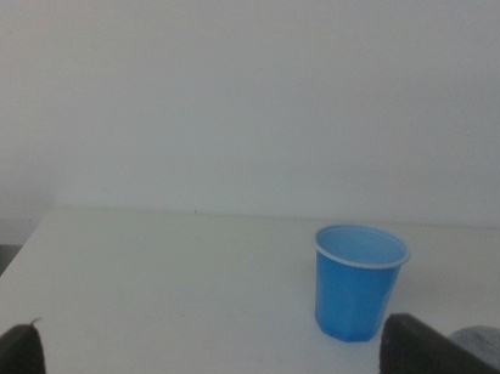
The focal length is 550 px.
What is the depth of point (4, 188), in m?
0.646
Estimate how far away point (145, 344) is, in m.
0.420
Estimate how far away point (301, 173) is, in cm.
61.5
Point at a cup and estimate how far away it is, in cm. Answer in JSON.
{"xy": [349, 302], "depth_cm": 41.2}
